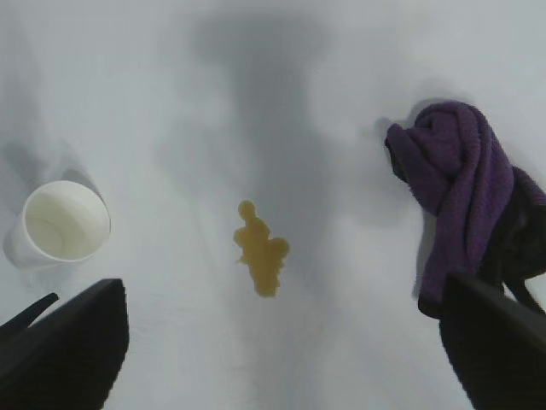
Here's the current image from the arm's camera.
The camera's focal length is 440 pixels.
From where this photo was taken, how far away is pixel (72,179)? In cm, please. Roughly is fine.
42 cm.
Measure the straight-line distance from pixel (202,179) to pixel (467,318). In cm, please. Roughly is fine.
27 cm.
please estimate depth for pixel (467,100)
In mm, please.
263 mm.
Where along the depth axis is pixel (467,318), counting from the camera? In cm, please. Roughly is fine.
11 cm.
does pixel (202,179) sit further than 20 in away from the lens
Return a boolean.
False
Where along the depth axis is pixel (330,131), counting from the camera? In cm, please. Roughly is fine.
30 cm.
